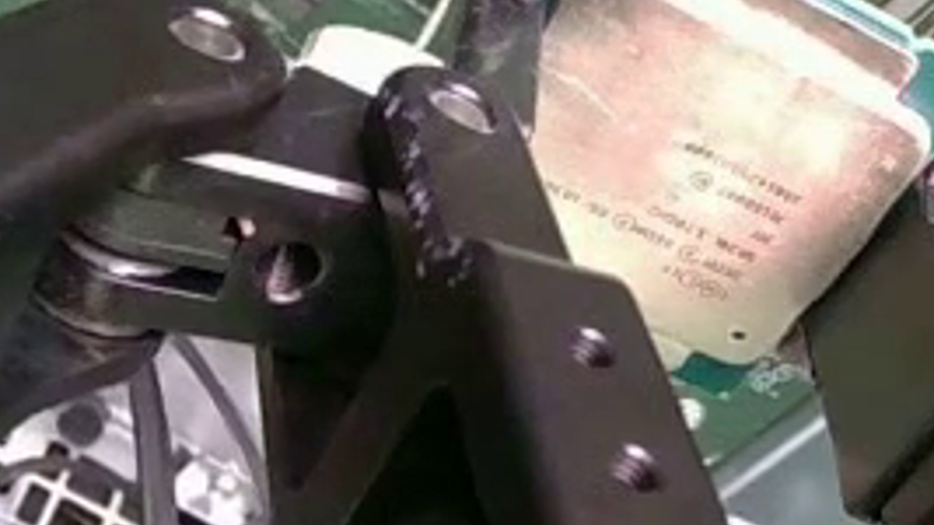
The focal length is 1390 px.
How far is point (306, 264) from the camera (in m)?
0.113
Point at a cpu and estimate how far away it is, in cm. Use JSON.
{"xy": [746, 152], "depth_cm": 14.3}
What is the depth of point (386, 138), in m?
0.113
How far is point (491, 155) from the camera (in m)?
0.111
